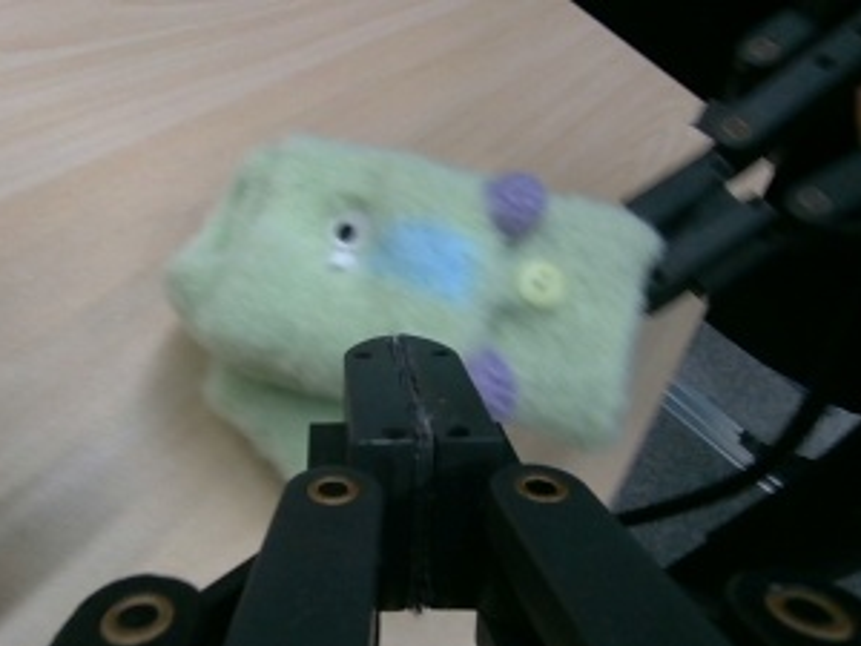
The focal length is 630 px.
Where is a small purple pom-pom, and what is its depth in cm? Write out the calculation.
Location: (518, 193)
Edge pixels: (489, 206), (543, 206)
Apparent span = 543 - 489 = 54 px
True span: about 1.2 cm
Distance = focal length * true span / apparent span = 630 * 1.2 / 54 = 14.0 cm
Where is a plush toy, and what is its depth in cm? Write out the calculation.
Location: (363, 242)
Edge pixels: (167, 281), (630, 366)
Apparent span = sqrt((630 - 167)^2 + (366 - 281)^2) = 471 px
True span: about 10.8 cm
Distance = focal length * true span / apparent span = 630 * 10.8 / 471 = 14.4 cm
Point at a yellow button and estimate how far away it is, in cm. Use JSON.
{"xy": [538, 279], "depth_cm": 13.6}
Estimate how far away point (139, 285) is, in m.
0.18
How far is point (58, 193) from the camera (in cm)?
18.4
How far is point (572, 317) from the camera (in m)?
0.14
